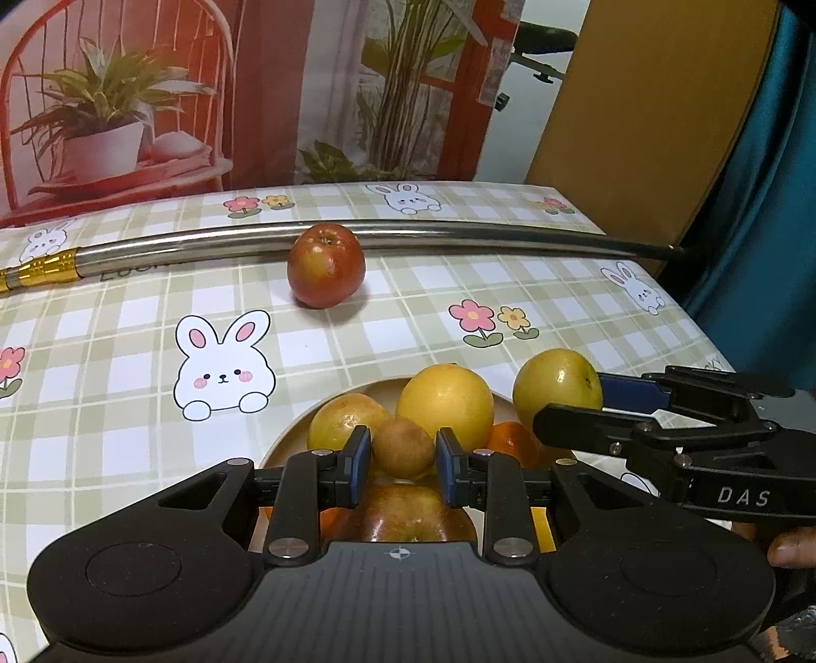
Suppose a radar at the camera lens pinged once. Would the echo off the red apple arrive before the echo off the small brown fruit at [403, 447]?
no
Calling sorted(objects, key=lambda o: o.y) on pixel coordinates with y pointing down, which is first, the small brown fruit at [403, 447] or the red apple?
the red apple
